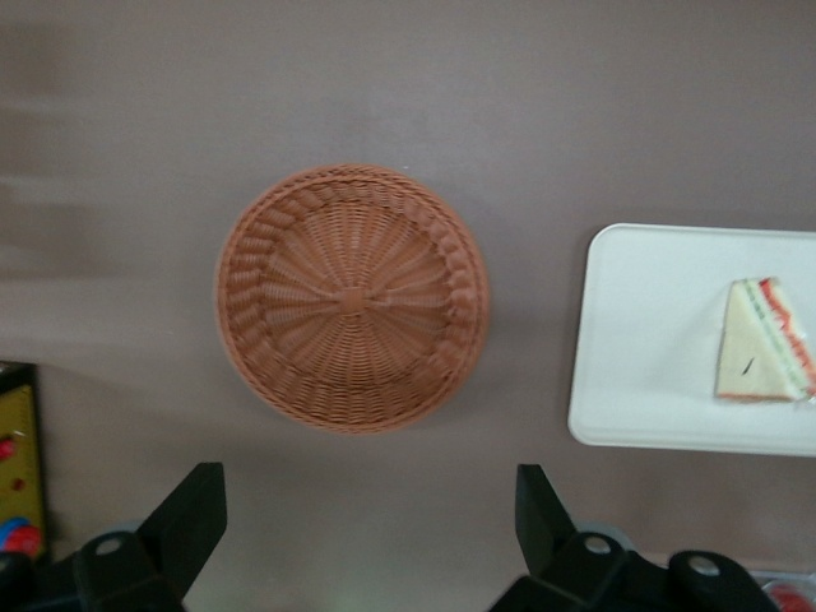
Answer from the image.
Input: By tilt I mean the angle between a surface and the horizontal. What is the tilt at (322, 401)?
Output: 51°
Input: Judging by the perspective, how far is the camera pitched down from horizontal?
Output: 79°
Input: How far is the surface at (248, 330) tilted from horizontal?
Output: 55°
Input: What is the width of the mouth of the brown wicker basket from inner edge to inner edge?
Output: 27.4 cm
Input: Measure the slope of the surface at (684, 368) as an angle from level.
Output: 0°
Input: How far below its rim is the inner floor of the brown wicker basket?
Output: 4.7 cm
